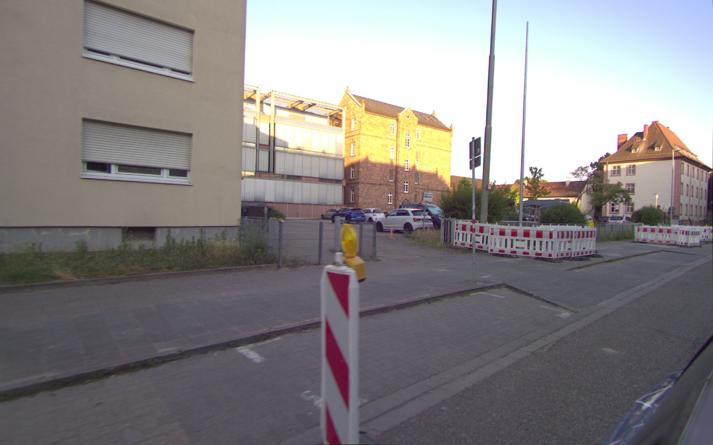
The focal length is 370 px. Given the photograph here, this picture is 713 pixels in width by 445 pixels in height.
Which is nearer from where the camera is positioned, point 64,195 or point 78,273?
point 78,273

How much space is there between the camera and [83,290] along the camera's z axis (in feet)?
19.5

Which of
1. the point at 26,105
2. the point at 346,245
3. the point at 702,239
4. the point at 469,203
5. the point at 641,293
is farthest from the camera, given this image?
the point at 702,239

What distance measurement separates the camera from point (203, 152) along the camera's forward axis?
10.4 metres

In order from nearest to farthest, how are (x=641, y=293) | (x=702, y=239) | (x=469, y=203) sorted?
(x=641, y=293) → (x=469, y=203) → (x=702, y=239)

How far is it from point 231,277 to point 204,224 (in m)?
3.76

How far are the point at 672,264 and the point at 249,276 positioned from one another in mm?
13986

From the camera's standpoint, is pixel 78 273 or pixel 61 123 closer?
pixel 78 273

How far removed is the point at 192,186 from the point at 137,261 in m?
3.09

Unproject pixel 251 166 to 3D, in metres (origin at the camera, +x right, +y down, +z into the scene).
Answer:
(-13.18, -6.58, 48.53)

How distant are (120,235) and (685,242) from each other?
29.7 meters

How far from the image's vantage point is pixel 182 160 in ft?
33.5

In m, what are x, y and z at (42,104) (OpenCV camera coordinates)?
(-6.99, -2.47, 8.32)

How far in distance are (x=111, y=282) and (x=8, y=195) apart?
3828 millimetres

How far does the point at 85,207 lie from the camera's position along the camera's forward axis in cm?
887

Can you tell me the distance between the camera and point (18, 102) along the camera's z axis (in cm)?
807

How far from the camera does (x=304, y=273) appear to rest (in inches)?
322

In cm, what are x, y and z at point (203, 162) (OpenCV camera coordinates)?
(-420, -152, 1044)

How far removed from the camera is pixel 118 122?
30.5 ft

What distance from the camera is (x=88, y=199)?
29.2 feet

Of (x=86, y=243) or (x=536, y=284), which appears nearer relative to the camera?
(x=536, y=284)

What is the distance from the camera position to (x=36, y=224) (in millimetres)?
8347

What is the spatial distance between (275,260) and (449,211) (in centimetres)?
1161
